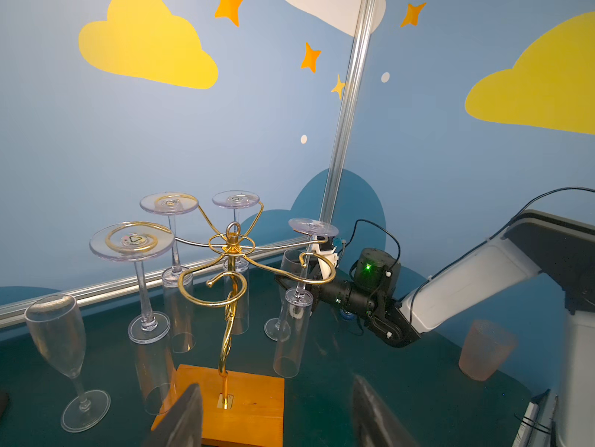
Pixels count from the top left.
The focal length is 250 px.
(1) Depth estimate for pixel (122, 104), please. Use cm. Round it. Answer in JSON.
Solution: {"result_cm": 48}
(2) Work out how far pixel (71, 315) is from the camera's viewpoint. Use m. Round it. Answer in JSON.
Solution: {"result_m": 0.30}
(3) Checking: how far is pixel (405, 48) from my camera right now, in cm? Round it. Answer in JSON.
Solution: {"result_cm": 75}
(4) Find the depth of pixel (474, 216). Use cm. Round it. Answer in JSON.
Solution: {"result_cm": 67}
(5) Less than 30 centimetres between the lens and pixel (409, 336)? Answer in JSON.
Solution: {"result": false}
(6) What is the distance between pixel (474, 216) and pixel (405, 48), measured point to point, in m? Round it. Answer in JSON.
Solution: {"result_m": 0.46}
